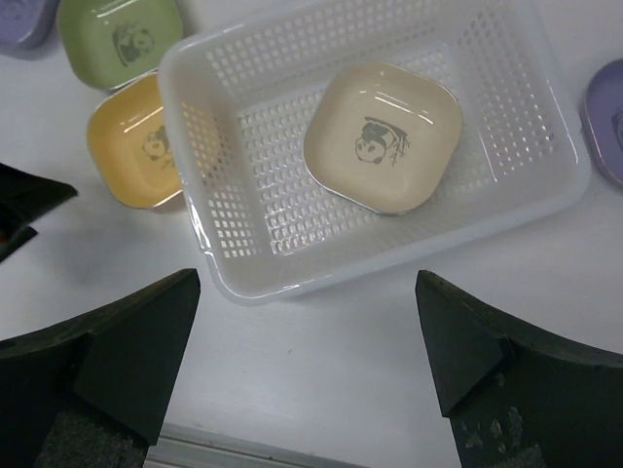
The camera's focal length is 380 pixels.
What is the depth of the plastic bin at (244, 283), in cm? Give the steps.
Real span ≈ 34.8 cm
Edges: (181, 180), (556, 67)
Span in the image = √((556 - 181)² + (180 - 67)²) = 392 px
Depth = focal length × real span / span in the image = 380 × 34.8 / 392 = 33.7 cm
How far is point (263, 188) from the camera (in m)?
0.450
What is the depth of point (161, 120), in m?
0.466
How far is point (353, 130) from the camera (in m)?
0.404
